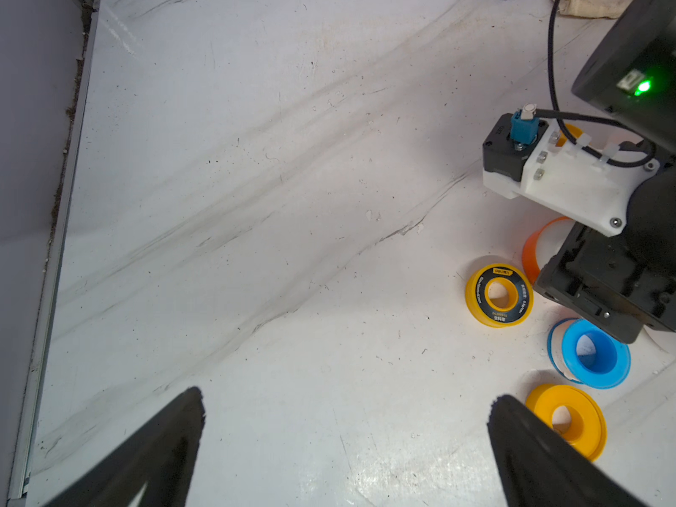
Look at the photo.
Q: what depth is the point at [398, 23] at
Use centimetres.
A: 35.3 centimetres.
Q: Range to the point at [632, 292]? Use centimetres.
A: I'd say 15.6 centimetres.
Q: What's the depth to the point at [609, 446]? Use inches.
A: 9.0 inches, roughly.
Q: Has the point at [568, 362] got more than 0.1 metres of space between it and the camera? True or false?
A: True
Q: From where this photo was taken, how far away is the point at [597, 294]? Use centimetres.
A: That's 17.4 centimetres.
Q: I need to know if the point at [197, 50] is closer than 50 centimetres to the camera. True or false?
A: True
